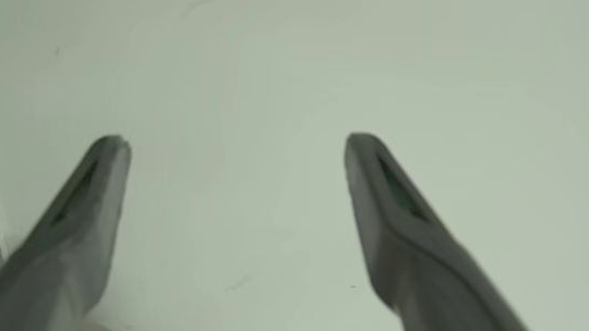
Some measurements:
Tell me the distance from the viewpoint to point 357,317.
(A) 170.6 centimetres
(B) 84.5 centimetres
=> (B) 84.5 centimetres
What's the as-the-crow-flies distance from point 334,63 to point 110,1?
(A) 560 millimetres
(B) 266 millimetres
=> (B) 266 millimetres
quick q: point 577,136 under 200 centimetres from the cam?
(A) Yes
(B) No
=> (A) Yes
